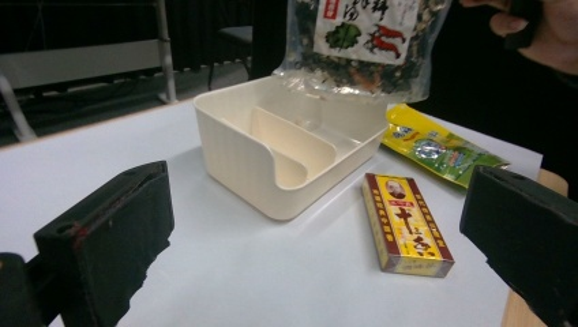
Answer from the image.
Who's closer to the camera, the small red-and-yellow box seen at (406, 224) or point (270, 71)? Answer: small red-and-yellow box seen at (406, 224)
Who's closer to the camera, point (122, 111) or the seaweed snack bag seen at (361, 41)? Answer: seaweed snack bag seen at (361, 41)
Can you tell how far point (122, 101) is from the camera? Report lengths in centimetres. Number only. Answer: 184.7
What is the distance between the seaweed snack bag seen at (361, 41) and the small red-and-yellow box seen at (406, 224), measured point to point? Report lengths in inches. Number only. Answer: 7.5
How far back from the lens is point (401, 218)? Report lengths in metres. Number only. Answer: 0.289
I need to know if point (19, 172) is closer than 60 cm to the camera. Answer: yep
